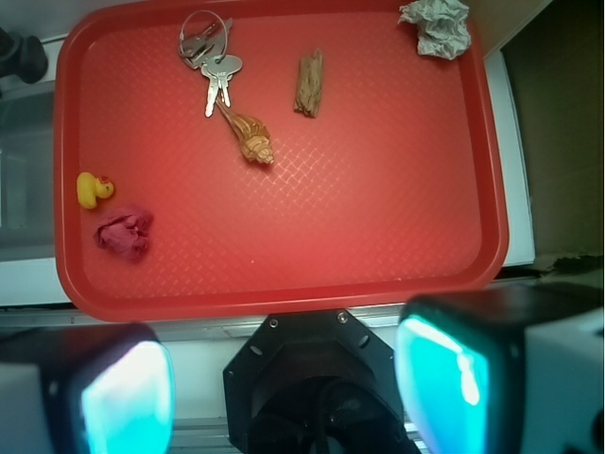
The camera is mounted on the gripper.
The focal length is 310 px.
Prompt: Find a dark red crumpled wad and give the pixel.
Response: (124, 233)

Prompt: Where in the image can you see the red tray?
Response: (378, 236)

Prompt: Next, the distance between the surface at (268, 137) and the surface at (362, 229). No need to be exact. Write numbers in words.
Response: five inches

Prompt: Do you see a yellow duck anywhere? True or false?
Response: true

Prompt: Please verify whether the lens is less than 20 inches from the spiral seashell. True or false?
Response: true

